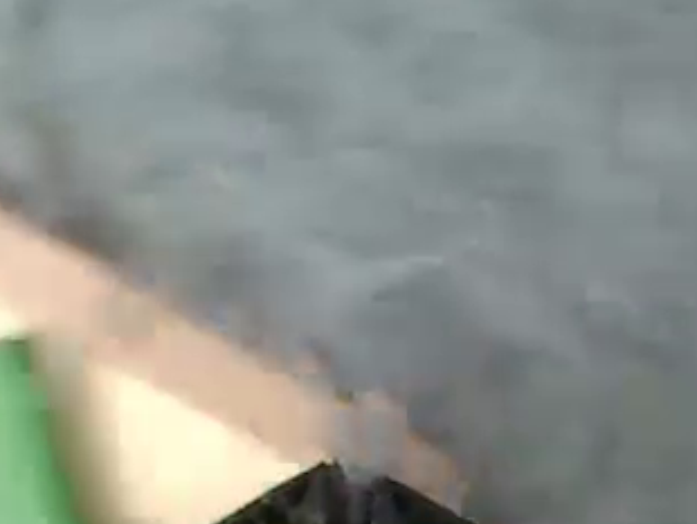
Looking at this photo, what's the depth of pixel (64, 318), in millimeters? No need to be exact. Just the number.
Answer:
139
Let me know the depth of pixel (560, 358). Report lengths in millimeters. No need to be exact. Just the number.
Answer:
144
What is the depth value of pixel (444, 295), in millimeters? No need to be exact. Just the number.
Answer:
145
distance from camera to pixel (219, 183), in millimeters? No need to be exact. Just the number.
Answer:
146
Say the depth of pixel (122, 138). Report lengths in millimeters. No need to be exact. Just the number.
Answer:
146
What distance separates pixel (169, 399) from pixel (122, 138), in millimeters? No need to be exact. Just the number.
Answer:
37
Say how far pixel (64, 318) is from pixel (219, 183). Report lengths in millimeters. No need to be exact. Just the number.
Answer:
28
